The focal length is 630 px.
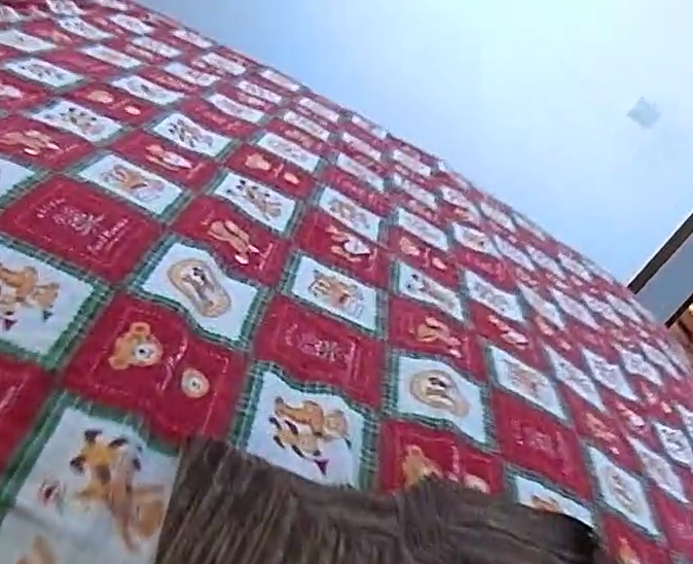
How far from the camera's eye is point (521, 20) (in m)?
1.847

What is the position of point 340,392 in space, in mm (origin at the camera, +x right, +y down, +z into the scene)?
(-4, 68, 382)

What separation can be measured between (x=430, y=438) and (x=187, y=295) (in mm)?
177

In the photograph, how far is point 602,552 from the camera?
1.112 ft

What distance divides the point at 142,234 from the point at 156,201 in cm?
5.6

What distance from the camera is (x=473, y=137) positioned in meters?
2.015

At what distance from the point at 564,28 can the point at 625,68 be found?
248 mm

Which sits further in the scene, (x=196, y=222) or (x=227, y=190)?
(x=227, y=190)

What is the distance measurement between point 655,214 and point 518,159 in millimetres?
569

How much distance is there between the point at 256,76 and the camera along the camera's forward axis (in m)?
1.046

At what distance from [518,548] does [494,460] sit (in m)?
0.082

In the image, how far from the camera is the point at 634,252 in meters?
2.186

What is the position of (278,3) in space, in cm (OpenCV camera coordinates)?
(-22.7, -87.4, 181.2)

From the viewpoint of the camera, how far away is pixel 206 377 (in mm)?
332

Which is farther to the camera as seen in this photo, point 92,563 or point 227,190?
point 227,190

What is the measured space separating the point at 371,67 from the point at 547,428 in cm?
165.1

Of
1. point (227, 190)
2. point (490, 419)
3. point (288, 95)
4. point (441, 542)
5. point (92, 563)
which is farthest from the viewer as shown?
point (288, 95)

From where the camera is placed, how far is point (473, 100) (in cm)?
196.5

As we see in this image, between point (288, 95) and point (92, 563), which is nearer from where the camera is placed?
point (92, 563)

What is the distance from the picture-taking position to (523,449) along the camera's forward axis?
42.6 cm

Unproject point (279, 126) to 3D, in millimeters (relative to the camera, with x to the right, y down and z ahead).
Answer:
(-89, -206, 803)

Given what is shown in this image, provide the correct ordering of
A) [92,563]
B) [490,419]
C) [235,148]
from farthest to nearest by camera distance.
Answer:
[235,148] → [490,419] → [92,563]

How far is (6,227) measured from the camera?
33.9 cm
